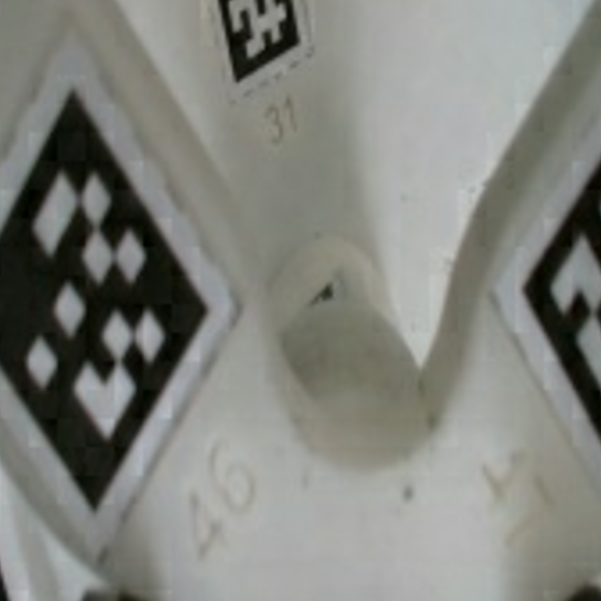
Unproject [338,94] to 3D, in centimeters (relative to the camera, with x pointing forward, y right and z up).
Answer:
(13.8, 0.9, 2.8)

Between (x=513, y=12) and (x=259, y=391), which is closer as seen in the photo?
(x=259, y=391)

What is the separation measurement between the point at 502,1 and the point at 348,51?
3.8 centimetres

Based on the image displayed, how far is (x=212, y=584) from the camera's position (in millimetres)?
61

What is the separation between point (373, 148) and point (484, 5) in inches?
1.28

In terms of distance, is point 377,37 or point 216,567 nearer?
point 216,567

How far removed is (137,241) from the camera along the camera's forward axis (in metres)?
0.052

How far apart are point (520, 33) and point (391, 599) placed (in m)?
0.103

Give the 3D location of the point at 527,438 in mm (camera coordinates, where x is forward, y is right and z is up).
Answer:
(56, 23, -8)

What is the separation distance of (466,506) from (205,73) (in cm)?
9.7

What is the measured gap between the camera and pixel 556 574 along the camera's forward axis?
60 mm

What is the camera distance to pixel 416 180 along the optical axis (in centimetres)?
14.0

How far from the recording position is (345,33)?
136 millimetres

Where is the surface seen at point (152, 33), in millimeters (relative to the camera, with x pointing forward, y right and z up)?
(135, -35, 35)

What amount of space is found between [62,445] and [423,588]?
0.125ft

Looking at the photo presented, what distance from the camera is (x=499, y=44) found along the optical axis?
0.137m

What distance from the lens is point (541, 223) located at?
5.2 cm

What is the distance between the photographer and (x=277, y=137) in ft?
0.454

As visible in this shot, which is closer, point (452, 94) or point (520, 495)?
point (520, 495)

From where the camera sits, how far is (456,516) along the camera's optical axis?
5.9 centimetres

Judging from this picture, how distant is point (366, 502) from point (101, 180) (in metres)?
0.031
